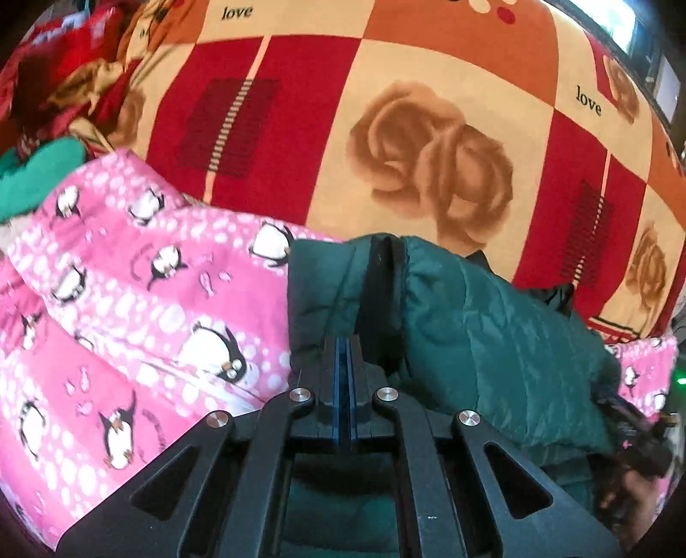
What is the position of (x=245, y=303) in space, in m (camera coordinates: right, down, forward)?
(-0.077, 0.018, 0.207)

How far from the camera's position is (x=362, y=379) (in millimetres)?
80

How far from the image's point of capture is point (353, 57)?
0.229m

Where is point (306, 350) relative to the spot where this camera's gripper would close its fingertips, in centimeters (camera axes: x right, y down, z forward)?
(-2.0, 0.6, 2.4)

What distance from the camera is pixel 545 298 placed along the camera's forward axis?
26.2 cm

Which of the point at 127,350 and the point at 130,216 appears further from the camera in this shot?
the point at 130,216

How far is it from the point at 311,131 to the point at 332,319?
218 mm

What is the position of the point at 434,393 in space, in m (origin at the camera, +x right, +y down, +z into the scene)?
(0.047, 0.056, 0.117)

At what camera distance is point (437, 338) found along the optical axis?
0.131m

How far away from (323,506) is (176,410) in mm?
110

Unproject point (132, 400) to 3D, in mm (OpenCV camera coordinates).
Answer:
(-150, 86, 133)

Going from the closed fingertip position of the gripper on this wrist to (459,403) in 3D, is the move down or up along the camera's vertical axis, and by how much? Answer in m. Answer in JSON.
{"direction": "down", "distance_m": 0.027}

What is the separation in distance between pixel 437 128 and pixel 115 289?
14.41 inches

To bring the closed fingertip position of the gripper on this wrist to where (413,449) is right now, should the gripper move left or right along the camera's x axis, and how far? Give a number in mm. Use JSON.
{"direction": "right", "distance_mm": 18}

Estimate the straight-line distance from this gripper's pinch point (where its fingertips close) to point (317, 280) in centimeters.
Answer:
6.6

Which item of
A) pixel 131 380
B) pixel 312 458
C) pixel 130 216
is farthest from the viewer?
pixel 130 216

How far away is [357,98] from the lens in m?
0.246

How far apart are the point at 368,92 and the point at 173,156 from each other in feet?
0.867

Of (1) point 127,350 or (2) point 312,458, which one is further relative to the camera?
(1) point 127,350

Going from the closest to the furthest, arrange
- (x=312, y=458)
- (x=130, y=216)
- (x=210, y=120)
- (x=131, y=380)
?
(x=312, y=458), (x=131, y=380), (x=130, y=216), (x=210, y=120)

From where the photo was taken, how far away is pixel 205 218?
0.846 feet

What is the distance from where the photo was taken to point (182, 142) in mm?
274

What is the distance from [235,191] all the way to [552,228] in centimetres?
40.3

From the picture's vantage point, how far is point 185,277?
0.657ft

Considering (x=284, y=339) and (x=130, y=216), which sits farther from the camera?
(x=130, y=216)

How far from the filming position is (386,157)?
10.23 inches

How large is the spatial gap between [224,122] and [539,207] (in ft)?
1.345
